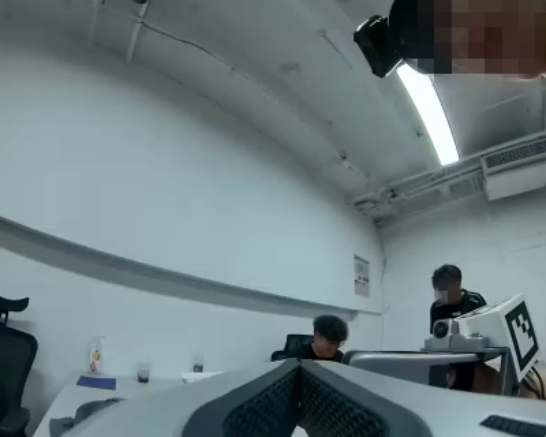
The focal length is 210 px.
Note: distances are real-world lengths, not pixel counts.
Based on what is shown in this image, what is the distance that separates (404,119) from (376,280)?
7.368 feet

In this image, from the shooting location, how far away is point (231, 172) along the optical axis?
73.86 inches

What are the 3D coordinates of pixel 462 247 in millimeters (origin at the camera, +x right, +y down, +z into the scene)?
(2600, 290, 2168)

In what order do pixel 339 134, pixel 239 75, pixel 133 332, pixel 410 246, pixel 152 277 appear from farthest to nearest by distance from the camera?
1. pixel 410 246
2. pixel 339 134
3. pixel 239 75
4. pixel 152 277
5. pixel 133 332

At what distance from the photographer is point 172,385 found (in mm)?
992

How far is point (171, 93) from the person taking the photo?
1771 millimetres

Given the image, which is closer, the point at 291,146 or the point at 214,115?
the point at 214,115

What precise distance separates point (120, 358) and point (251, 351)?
3.324 feet

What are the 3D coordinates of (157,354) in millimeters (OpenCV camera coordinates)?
(-821, 880, 1139)

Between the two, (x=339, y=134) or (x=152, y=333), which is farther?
(x=339, y=134)

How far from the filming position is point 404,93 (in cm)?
173.2

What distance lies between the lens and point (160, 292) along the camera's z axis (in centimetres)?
132.6

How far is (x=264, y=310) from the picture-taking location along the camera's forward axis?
1.753 metres

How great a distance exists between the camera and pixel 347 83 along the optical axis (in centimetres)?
187.7

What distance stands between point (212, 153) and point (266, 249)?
3.178ft

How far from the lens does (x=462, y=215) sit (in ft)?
7.673

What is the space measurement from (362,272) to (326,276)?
2.668 ft

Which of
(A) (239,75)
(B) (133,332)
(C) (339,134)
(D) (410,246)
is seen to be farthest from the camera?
(D) (410,246)

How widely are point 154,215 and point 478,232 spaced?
3661 millimetres

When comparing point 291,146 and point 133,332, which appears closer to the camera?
point 133,332

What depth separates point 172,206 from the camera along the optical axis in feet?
4.772

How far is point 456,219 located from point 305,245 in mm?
2374

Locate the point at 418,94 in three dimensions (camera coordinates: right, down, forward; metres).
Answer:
(1.081, -1.026, 1.323)
